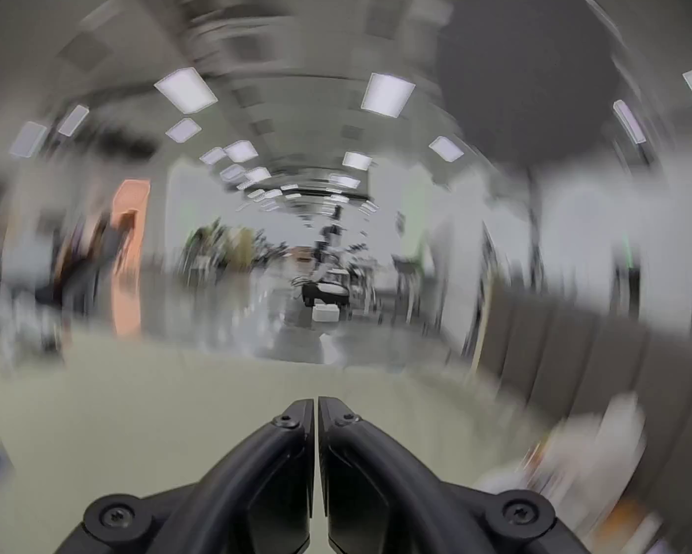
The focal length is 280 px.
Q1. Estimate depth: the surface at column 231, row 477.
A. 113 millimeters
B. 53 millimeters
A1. B

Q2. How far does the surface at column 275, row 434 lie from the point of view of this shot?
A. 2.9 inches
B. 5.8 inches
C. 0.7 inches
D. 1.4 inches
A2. A

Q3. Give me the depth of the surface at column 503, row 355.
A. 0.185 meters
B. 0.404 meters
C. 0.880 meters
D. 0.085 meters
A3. C

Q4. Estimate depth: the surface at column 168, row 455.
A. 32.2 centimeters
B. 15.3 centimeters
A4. A

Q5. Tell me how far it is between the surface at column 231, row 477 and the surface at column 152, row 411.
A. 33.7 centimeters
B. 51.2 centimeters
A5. B

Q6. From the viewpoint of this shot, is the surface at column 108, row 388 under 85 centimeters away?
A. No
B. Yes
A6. B

